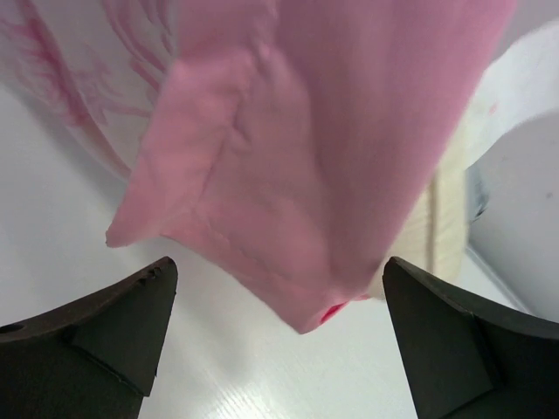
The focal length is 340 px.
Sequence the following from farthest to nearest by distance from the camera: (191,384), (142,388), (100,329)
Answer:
1. (191,384)
2. (142,388)
3. (100,329)

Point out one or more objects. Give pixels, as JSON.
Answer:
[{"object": "cream-white pillow", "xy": [447, 235]}]

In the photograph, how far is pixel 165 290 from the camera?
0.135 m

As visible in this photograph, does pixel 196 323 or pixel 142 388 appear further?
pixel 196 323

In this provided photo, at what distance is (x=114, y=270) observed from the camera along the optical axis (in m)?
0.420

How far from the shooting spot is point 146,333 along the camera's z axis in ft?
0.376

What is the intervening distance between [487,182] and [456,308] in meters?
0.544

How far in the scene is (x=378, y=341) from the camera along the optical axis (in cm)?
47.1

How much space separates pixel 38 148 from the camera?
45.9cm

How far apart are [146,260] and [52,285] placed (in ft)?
0.344

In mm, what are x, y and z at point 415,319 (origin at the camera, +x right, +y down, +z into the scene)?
(44, 36, 114)

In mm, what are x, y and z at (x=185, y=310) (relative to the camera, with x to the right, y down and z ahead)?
(-121, 122, 423)

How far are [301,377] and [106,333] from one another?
385mm

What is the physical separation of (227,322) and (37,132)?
369 millimetres

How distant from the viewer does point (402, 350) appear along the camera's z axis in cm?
12.8

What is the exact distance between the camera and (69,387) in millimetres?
74

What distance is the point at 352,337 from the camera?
46.3 centimetres
